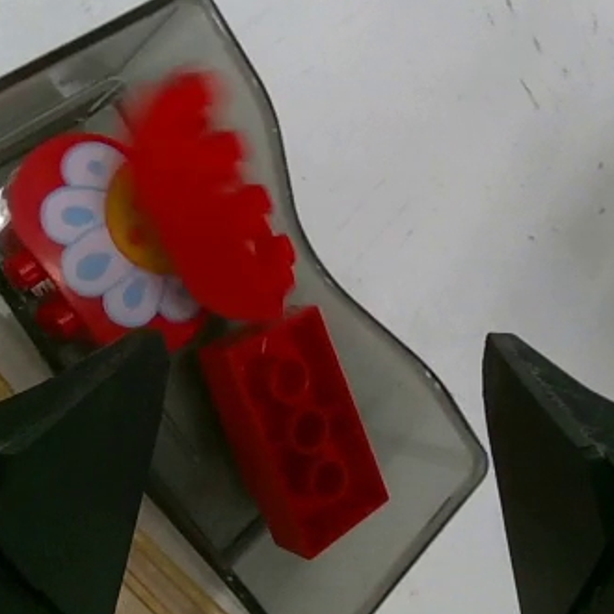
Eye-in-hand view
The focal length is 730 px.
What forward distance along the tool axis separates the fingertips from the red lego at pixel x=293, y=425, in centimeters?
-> 1.1 cm
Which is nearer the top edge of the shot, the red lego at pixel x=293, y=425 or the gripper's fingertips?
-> the gripper's fingertips
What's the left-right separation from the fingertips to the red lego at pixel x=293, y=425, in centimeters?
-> 0.9 cm left
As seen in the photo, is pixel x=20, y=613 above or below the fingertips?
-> below
